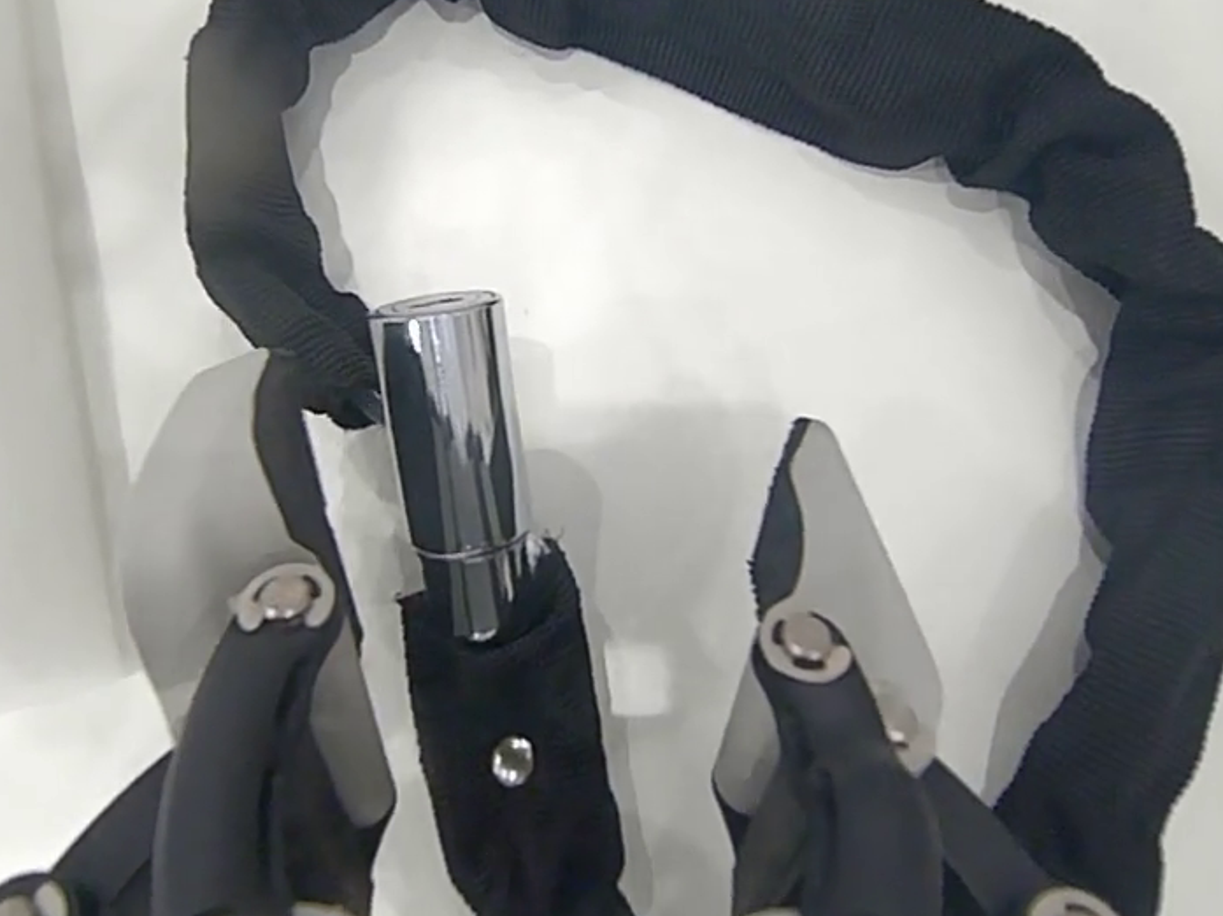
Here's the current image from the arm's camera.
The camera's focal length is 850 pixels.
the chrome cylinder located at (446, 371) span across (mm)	17
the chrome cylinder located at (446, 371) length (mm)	50
